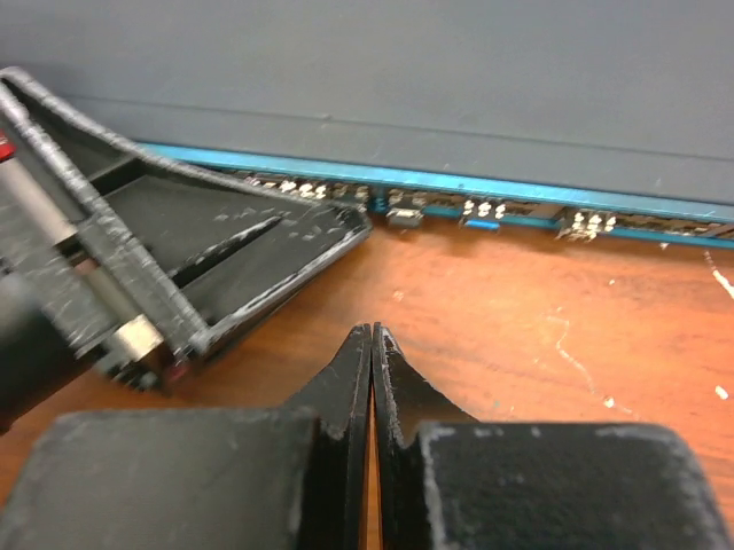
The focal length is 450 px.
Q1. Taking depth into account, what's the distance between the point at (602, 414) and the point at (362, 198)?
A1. 13.1 centimetres

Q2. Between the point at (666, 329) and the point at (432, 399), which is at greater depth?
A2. The point at (666, 329)

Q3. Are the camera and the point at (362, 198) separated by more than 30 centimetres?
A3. Nope

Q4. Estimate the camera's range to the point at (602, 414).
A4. 18.3 centimetres

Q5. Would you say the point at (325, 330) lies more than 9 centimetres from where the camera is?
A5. Yep

